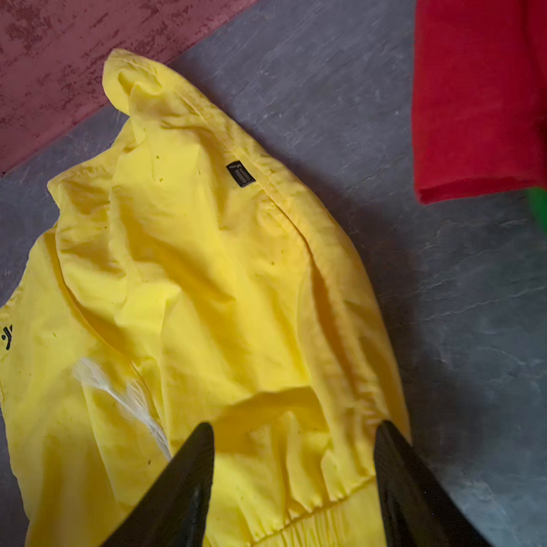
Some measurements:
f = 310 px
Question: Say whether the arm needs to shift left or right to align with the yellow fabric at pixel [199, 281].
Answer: left

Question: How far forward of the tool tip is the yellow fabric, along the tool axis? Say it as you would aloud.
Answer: seventeen centimetres

